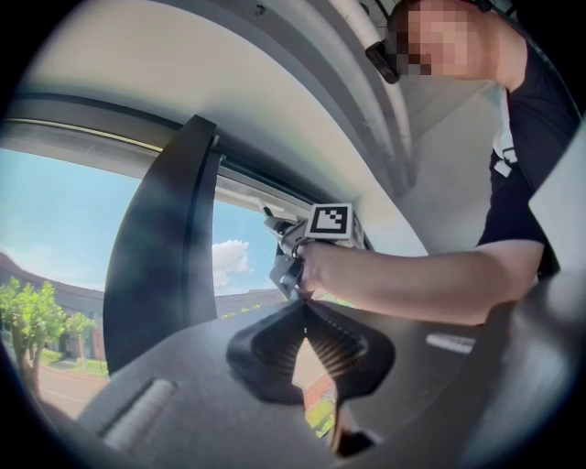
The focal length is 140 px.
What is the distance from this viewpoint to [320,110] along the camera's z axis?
0.361 m

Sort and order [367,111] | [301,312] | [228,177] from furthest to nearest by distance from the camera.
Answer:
[367,111], [228,177], [301,312]

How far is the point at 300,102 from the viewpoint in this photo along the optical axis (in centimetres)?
32.6

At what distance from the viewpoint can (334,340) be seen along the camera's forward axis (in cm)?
6.9

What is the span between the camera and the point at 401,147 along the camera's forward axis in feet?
2.742

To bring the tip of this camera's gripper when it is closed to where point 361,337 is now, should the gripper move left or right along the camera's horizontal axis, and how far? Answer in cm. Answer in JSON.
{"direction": "right", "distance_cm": 2.2}

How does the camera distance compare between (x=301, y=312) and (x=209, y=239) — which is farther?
(x=209, y=239)

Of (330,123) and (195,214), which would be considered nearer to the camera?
(195,214)

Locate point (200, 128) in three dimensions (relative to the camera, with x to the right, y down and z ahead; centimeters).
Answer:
(-23.2, -24.4, 24.4)

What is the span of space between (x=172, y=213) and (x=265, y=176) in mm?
305

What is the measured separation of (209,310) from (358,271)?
177 millimetres

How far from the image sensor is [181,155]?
0.175 m

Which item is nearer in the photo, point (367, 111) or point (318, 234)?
point (318, 234)

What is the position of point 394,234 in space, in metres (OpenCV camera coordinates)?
(0.543, 0.024, 0.687)

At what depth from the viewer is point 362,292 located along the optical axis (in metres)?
0.142

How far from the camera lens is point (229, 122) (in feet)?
1.040

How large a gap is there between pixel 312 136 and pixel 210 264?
50.2 cm

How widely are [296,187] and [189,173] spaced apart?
1.184 feet

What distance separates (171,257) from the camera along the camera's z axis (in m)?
0.109

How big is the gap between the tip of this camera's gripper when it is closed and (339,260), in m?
0.072

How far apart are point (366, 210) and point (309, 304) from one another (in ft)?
2.825

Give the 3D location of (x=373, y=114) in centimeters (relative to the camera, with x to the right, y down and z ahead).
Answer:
(42.8, -66.2, 58.5)

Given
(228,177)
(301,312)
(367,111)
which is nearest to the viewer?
(301,312)

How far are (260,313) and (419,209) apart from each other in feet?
6.422

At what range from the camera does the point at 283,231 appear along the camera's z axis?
23.9 centimetres

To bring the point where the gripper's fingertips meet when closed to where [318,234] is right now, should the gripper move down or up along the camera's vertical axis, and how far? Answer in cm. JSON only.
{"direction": "up", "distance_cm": 4.9}

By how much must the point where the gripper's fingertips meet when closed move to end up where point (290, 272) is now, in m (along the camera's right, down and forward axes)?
(-0.018, 0.008, 0.087)
